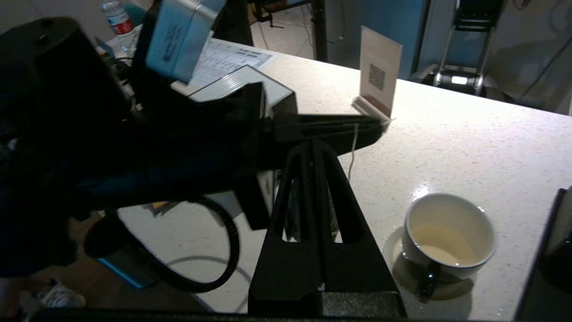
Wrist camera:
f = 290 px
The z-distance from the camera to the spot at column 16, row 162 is 169 mm.
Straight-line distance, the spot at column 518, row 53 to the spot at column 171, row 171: 1829 mm.
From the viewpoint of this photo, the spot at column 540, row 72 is 1395 mm away.
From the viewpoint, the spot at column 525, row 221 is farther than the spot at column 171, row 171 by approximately 215 mm.
